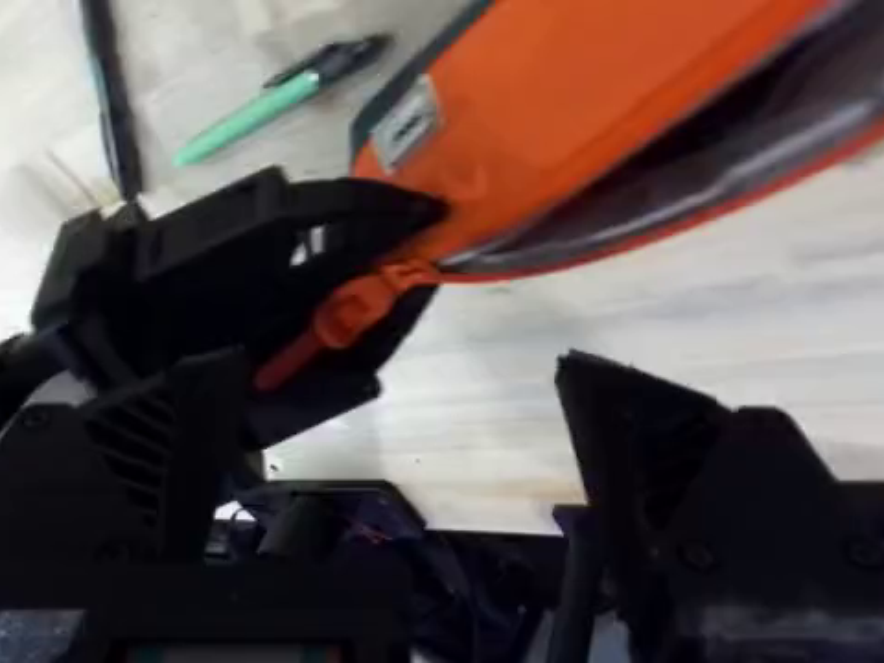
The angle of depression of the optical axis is 40 deg.
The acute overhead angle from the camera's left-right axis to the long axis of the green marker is 33 deg.
